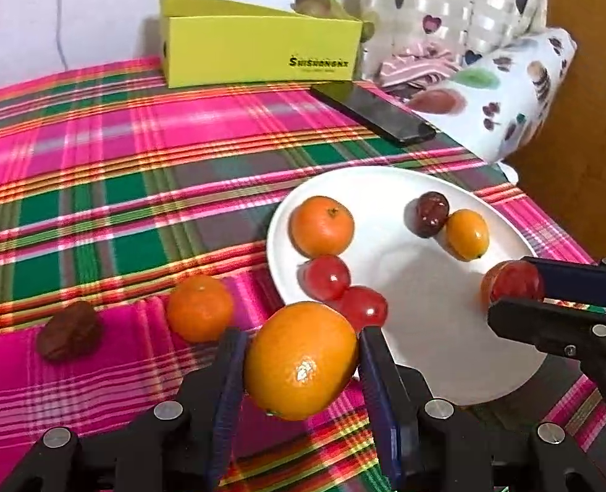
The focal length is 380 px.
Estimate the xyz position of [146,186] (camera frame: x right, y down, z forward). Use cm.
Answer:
(-12.5, -4.7, 28.4)

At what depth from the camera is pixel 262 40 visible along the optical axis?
435 millimetres

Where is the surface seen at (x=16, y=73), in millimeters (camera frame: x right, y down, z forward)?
(-522, -312, 493)

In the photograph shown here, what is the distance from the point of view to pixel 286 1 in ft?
1.62

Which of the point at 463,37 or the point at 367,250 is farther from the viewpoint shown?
the point at 463,37

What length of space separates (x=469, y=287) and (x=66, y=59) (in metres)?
0.72

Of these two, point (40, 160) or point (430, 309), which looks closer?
point (430, 309)

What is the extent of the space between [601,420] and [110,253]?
346 millimetres

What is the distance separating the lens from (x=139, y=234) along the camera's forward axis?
0.24 metres

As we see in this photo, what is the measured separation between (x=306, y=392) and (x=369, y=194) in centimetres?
20.8

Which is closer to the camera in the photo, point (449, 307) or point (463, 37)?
point (449, 307)

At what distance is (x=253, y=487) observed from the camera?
144 millimetres

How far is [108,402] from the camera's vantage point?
6.27 inches

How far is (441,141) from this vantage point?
1.377 ft

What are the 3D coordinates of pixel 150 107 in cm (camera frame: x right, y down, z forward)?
(-17.4, -15.8, 38.9)

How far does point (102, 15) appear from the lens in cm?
51.0

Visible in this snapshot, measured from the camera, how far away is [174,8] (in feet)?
1.19

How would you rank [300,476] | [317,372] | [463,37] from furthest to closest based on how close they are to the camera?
[463,37] → [300,476] → [317,372]

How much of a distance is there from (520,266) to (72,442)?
167 mm

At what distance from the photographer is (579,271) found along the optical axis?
0.446 ft

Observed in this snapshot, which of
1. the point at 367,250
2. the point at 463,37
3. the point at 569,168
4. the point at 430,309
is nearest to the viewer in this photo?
the point at 430,309

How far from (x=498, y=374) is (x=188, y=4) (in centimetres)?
46.5

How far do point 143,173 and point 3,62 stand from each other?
515 mm
